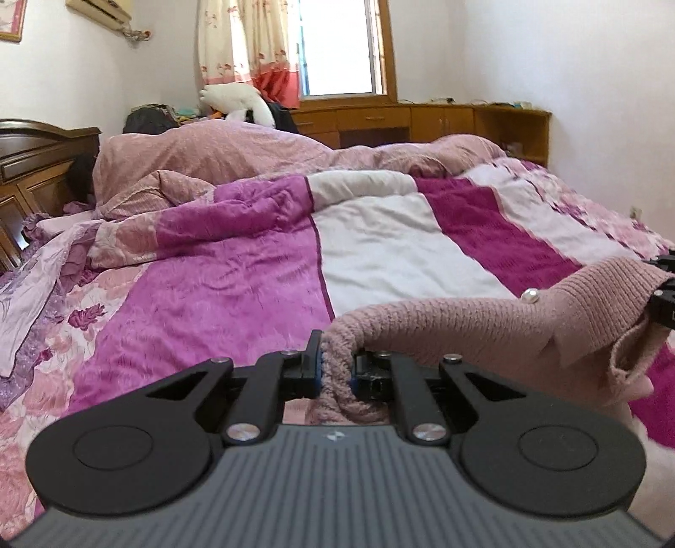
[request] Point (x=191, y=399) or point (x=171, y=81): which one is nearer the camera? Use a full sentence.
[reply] Of point (x=191, y=399) and point (x=171, y=81), nearest the camera position is point (x=191, y=399).
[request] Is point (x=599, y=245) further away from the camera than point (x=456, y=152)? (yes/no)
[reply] no
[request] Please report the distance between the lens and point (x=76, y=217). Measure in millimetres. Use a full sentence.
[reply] The camera sees point (x=76, y=217) at a depth of 961 millimeters.
